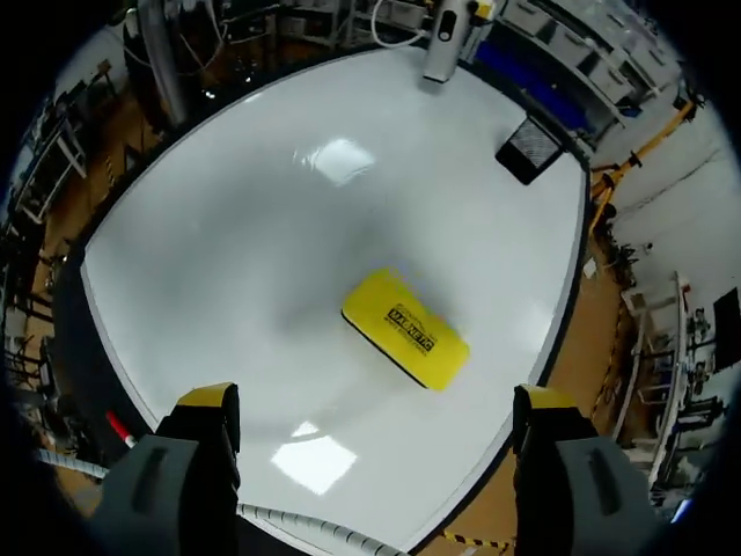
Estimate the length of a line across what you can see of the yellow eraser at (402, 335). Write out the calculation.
Actual span ≈ 4.8 cm
Endpoints: (385, 352), (427, 311)
Span in pixels = √((427 − 385)² + (352 − 311)²) = 59 px
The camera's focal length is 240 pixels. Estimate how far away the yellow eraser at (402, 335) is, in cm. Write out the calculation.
Depth = focal length × actual span ÷ span in pixels = 240 × 4.8 ÷ 59 = 19.5 cm
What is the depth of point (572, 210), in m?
0.326
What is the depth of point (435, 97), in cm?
33.9
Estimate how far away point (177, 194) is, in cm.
21.1
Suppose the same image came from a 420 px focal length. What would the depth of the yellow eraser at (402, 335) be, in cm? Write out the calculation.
Depth = focal length × actual span ÷ span in pixels = 420 × 4.8 ÷ 59 = 34.2 cm
